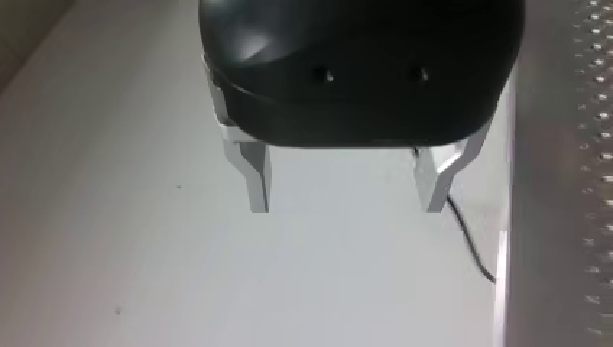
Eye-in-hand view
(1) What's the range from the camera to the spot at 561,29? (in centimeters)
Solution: 40.2 centimeters or so.
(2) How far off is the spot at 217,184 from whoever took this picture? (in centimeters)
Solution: Around 134.5 centimeters.
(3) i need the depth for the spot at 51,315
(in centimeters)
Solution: Roughly 124.2 centimeters.
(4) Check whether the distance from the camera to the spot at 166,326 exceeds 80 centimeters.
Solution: yes
